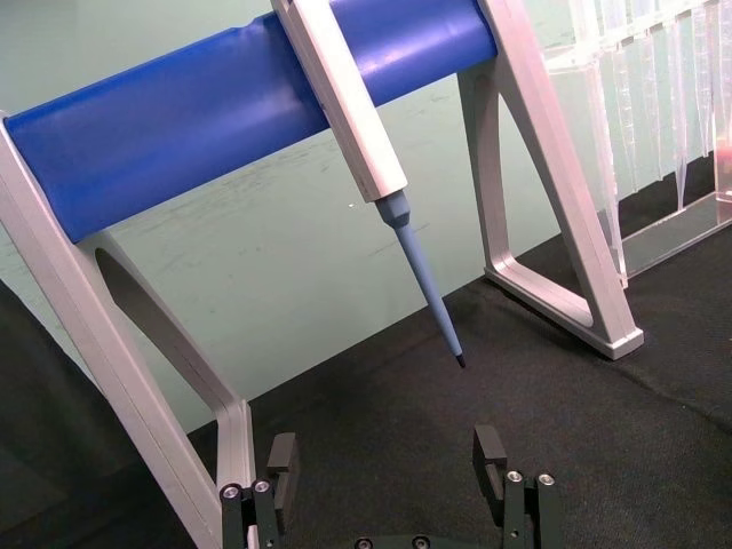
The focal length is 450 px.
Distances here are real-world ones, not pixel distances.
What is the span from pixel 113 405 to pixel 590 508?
0.25 meters

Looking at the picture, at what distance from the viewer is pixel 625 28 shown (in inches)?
12.01

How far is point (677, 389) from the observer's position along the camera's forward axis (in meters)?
0.26

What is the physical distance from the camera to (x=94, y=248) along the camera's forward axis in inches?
10.20

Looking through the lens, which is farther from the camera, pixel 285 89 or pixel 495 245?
pixel 495 245

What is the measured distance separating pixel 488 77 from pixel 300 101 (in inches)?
4.97

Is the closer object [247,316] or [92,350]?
[92,350]

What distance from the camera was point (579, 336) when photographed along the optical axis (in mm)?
325

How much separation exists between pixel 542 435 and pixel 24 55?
66.1 centimetres

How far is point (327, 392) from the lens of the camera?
1.248ft

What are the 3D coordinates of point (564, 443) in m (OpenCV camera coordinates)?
(0.113, 0.101, 0.258)

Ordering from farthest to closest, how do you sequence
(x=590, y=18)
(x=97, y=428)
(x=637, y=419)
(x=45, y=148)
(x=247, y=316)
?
(x=247, y=316)
(x=97, y=428)
(x=590, y=18)
(x=637, y=419)
(x=45, y=148)

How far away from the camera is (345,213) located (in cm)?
68.7

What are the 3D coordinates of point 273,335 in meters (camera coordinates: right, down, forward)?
(-0.147, 0.106, 0.704)

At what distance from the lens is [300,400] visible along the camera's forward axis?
38.5 cm

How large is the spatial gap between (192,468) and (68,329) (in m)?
0.10

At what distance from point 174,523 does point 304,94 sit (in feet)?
0.99

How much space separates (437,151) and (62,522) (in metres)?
0.63

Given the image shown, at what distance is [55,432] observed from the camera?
0.53m

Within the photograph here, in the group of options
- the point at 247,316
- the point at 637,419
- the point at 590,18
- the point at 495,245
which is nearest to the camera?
the point at 637,419

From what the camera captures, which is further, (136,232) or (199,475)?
(136,232)

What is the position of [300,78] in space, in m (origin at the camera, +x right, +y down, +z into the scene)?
(-0.037, -0.104, 0.246)

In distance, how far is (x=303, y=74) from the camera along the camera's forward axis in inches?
9.69
